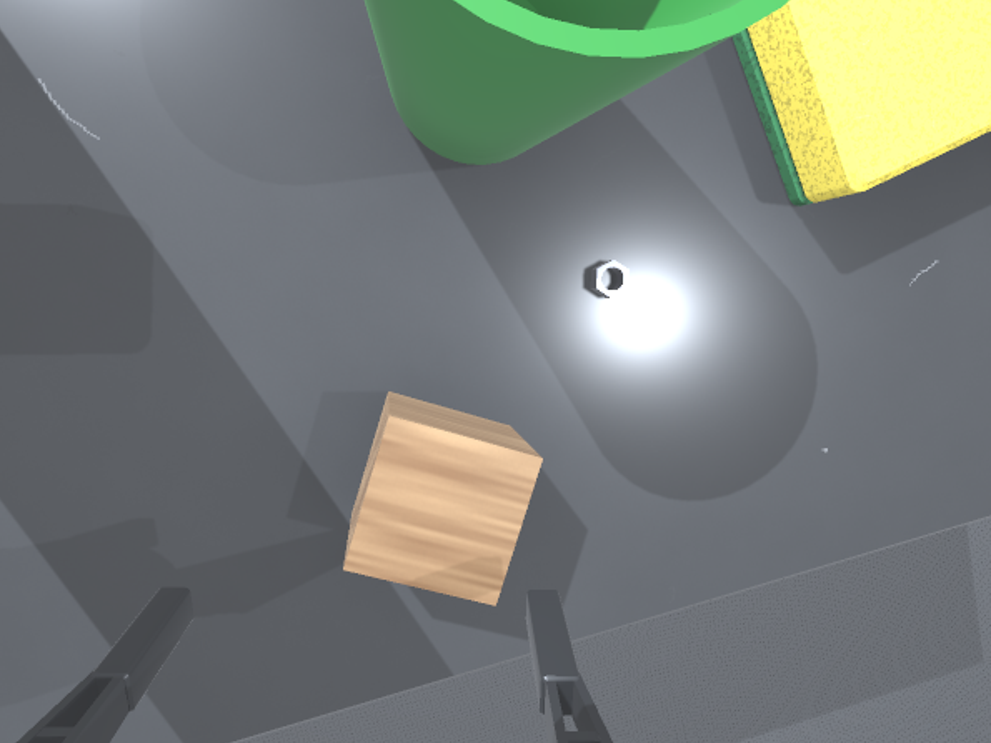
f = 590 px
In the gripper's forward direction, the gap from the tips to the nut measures 0.066 m.
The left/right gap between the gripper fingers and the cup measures 0.032 m to the right.
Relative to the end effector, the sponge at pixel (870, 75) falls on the right.
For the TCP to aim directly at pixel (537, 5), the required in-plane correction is 0.042 m to the right and 0.134 m up.
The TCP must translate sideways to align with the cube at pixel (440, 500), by 0.017 m to the right.
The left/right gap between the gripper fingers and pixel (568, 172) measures 0.052 m to the right.
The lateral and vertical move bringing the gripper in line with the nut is 0.068 m to the right and 0.063 m up.
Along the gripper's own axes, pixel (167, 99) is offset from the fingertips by 0.056 m to the left, 0.109 m up and 0.060 m forward.
